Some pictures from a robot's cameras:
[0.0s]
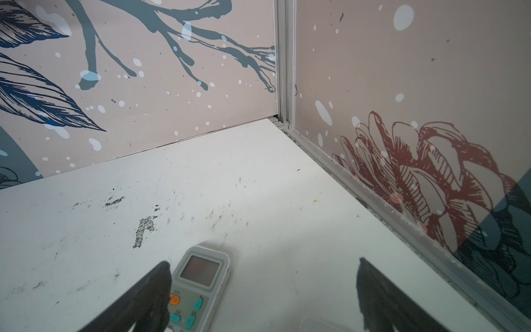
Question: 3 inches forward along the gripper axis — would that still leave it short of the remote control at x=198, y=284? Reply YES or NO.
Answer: NO.

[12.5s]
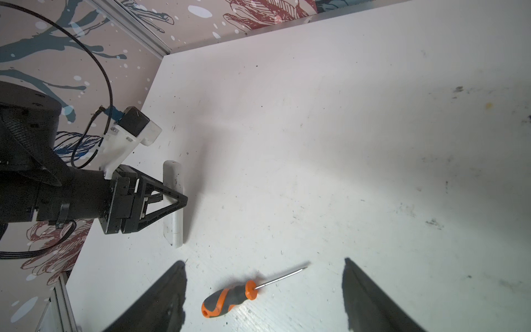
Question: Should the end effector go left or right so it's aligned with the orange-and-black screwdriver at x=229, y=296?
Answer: Left.

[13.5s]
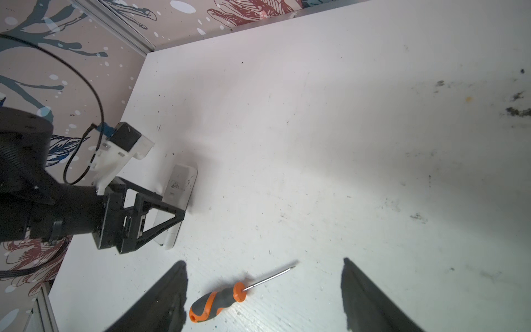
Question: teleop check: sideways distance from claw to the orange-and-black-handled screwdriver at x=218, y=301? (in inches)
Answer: Left: 2.1 inches.

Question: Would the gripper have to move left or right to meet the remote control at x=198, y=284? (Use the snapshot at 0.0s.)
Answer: Left.

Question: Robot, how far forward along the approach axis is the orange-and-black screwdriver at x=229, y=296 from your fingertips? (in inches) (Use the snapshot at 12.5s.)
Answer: 2.9 inches.

